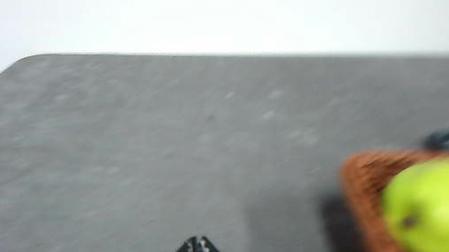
<question>Which horizontal direction in the frame should the gripper slide to line up with the green apple? Answer in JSON.</question>
<answer>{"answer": "right"}</answer>
<question>Will the fingertips go beyond the green apple if the gripper is pushed forward 5 cm? Answer in JSON.</question>
<answer>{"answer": false}</answer>
